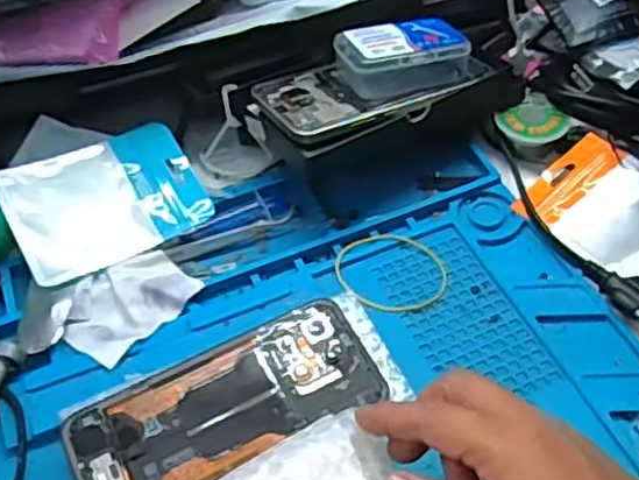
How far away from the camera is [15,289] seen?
0.482m

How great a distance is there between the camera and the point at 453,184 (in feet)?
1.732

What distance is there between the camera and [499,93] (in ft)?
1.761

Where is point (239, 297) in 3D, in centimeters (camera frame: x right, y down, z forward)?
(-5.0, 3.6, 47.3)

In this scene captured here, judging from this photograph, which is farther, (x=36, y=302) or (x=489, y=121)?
(x=489, y=121)

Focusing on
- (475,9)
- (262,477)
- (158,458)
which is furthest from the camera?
(475,9)

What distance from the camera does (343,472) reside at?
0.348m

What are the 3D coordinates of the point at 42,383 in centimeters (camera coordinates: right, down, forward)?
(-15.4, 8.0, 43.3)

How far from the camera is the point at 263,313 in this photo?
0.459 metres

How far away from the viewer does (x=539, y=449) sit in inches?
11.38

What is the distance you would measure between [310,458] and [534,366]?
0.494 ft

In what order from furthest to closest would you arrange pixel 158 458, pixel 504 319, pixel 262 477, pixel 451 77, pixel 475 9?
pixel 475 9, pixel 451 77, pixel 504 319, pixel 158 458, pixel 262 477

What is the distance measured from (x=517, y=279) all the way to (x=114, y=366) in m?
0.249

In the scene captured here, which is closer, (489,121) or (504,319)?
(504,319)

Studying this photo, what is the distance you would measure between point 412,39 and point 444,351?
0.215 metres

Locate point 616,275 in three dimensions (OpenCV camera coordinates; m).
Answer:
(0.181, 0.022, 0.444)

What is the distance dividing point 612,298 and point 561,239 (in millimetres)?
55

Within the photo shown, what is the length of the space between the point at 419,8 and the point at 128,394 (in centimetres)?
35.4

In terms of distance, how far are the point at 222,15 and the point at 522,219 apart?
0.854 feet

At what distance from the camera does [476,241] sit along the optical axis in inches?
19.17

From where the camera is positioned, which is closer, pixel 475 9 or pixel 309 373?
pixel 309 373

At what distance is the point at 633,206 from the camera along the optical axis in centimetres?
48.5

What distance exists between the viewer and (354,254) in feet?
1.602
